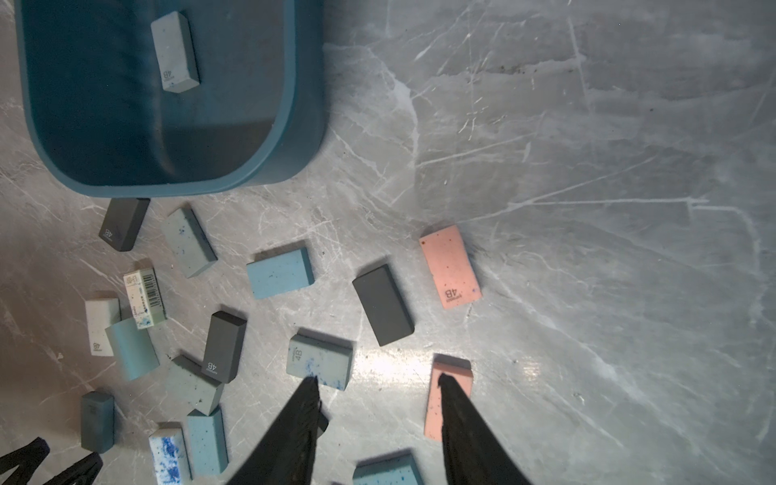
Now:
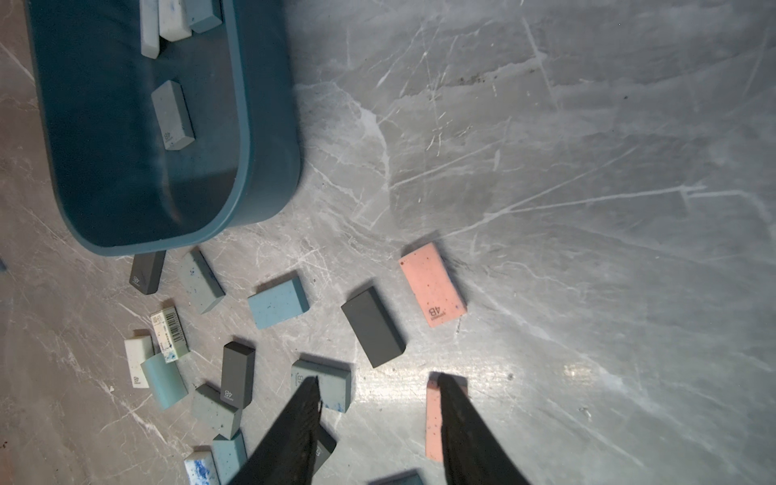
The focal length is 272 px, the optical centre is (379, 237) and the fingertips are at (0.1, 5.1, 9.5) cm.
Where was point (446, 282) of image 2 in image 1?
[466, 266]
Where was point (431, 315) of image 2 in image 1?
[446, 297]
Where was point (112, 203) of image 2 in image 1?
[95, 138]
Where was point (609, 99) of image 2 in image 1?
[636, 109]
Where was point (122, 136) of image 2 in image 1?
[112, 65]
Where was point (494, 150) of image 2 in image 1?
[525, 142]
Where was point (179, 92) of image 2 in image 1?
[186, 28]
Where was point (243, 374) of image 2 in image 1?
[232, 346]
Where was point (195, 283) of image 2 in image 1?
[184, 243]
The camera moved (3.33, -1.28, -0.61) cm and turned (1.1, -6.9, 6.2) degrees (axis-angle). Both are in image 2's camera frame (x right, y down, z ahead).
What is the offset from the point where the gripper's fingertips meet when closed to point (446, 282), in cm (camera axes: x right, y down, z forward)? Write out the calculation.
In image 1: (466, 266)
Lens distortion: small
Without the rotation = (466, 266) rotated by (-1.1, 6.9, -6.2) degrees = (507, 261)
Parallax in x = 507 - 446 = 61 px
Pixels from centre = 507 - 379 = 128 px
Depth = (focal length * move right - pixels from centre * move ahead) / parallax = (272 * 3.33 - 128 * (-0.61)) / 61 = (905.76 - (-78.08)) / 61 = 983.84 / 61 = 16.1 cm
Right of the camera ≈ 4.0 cm
Down from the camera ≈ 2.5 cm
Offset = (right, down, depth) - fingertips = (4.0, 2.5, 16.1) - (0.1, 5.1, 9.5) = (3.9, -2.6, 6.6) cm
Between the fingers? no
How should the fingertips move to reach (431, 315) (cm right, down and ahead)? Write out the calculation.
In image 1: (446, 297)
Lens distortion: small
Without the rotation = (446, 297) rotated by (-1.1, 6.9, -6.2) degrees = (489, 295)
Parallax in x = 489 - 431 = 58 px
Pixels from centre = 489 - 379 = 110 px
Depth = (focal length * move right - pixels from centre * move ahead) / parallax = (272 * 3.33 - 110 * (-0.61)) / 58 = (905.76 - (-67.1)) / 58 = 972.86 / 58 = 16.8 cm
Right of the camera ≈ 3.2 cm
Down from the camera ≈ 4.5 cm
Offset = (right, down, depth) - fingertips = (3.2, 4.5, 16.8) - (0.1, 5.1, 9.5) = (3.1, -0.6, 7.3) cm
Between the fingers? no
